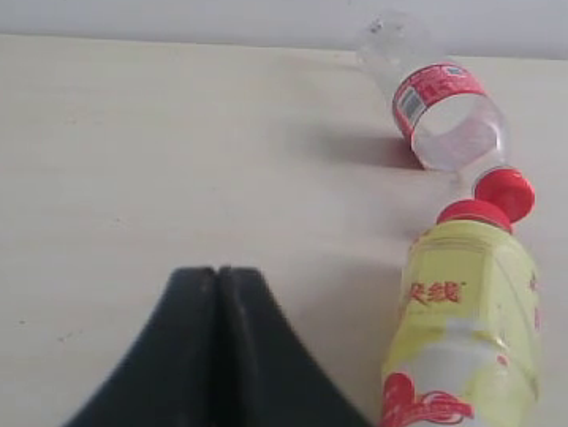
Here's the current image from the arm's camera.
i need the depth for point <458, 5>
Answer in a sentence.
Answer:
In this image, the depth of point <458, 5> is roughly 71.8 cm.
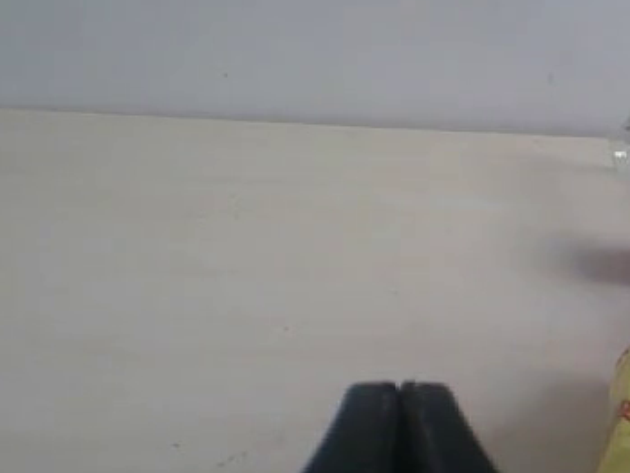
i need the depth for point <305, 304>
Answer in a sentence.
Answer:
In this image, the depth of point <305, 304> is roughly 48.5 cm.
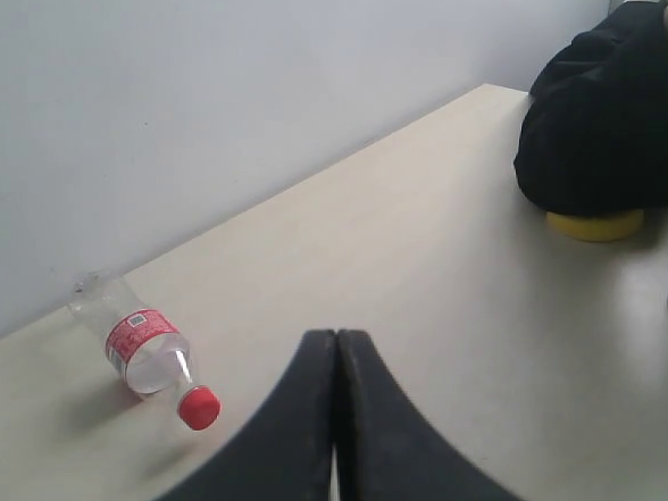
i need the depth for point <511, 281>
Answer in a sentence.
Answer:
In this image, the depth of point <511, 281> is roughly 60.8 cm.
